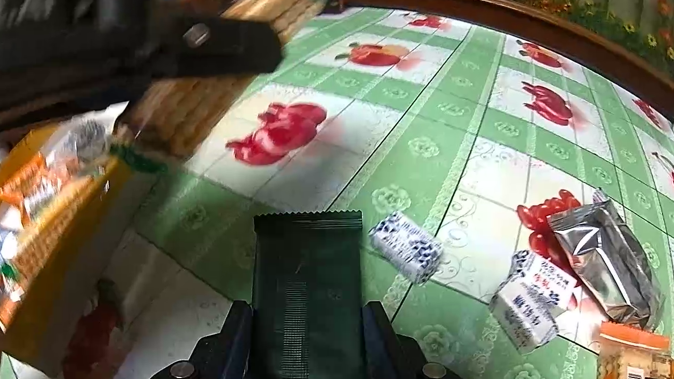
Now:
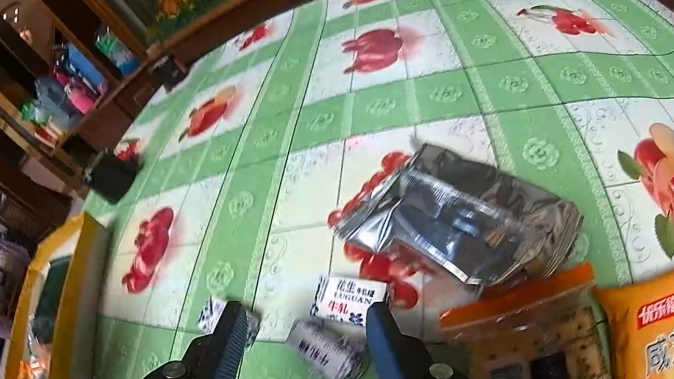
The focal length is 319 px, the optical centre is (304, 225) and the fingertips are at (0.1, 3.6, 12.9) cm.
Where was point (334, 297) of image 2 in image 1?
[539, 271]
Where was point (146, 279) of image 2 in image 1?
[271, 157]
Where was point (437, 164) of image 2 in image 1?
[617, 218]
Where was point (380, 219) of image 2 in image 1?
[589, 229]
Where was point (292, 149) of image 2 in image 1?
[481, 133]
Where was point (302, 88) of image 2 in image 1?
[486, 92]
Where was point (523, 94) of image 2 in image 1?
[646, 210]
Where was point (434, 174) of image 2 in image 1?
[616, 224]
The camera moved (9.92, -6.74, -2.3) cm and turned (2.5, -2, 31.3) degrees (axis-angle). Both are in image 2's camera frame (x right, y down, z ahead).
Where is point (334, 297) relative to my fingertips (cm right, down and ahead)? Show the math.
Same point in image 1: (539, 271)
Lens distortion: too large to triangulate
Estimated depth ≈ 13.9 cm
Right of the camera = (x - centre x) × depth / focal length = (334 - 304) × 13.9 / 319 = 1.3 cm
Down from the camera = (y - centre y) × depth / focal length = (297 - 225) × 13.9 / 319 = 3.1 cm
From the fingertips = (right, down, depth) - fingertips = (1.3, 3.1, 13.9) - (0.1, 3.6, 12.9) = (1.2, -0.5, 1.0) cm
If I closed now, would that point be between the fingertips? maybe
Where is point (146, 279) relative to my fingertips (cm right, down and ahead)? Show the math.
Same point in image 1: (271, 157)
Lens distortion: too large to triangulate
Estimated depth ≈ 24.2 cm
Right of the camera ≈ -13.3 cm
Down from the camera ≈ 4.6 cm
From the fingertips = (right, down, depth) - fingertips = (-13.3, 4.6, 24.2) - (0.1, 3.6, 12.9) = (-13.4, 1.0, 11.3) cm
If I closed now, would that point be between the fingertips? no
